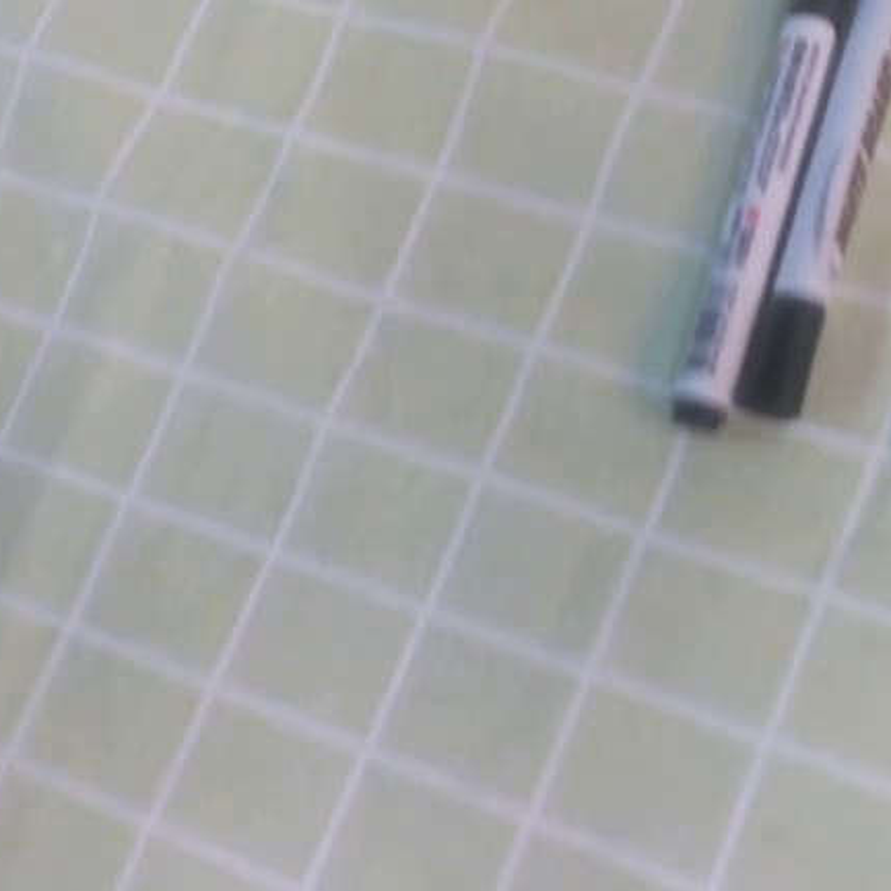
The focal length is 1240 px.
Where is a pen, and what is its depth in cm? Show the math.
Location: (786, 331)
Edges: (801, 197), (856, 213)
Apparent size = sqrt((856 - 801)^2 + (213 - 197)^2) = 57 px
Real size ≈ 1.6 cm
Distance from the camera = focal length * real size / apparent size = 1240 * 1.6 / 57 = 34.8 cm
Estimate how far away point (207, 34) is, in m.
0.39
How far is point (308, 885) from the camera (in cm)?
31.8
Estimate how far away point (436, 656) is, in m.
0.33
